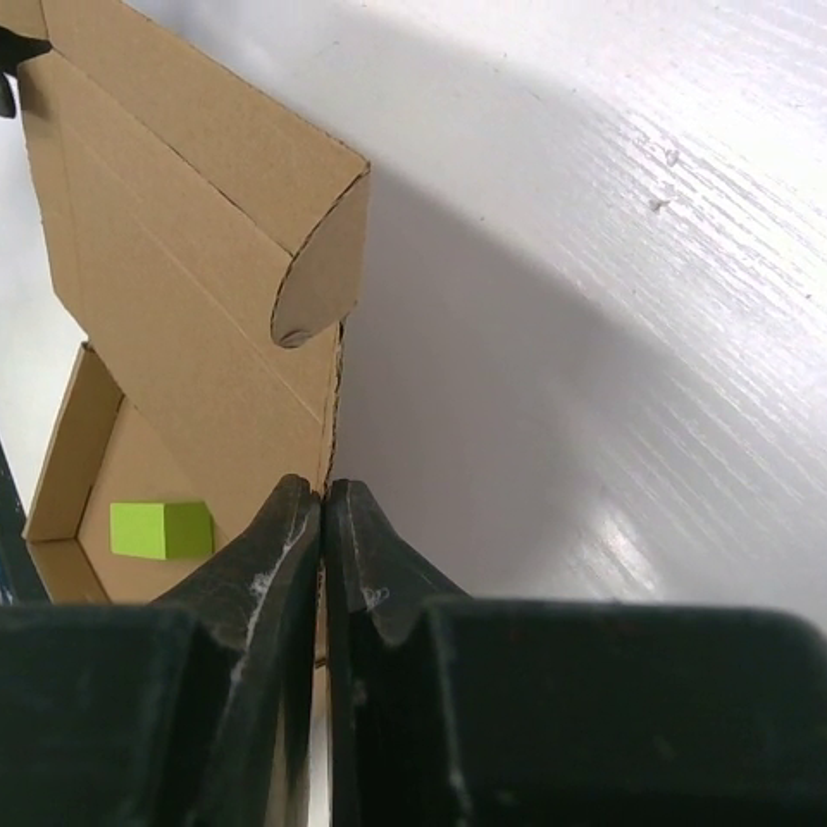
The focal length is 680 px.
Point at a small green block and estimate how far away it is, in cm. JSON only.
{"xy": [145, 529], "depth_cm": 29.9}
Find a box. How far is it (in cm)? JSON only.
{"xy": [204, 214], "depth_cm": 17.5}
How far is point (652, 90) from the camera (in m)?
0.18
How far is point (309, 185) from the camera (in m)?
0.13
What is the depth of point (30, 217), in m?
0.47
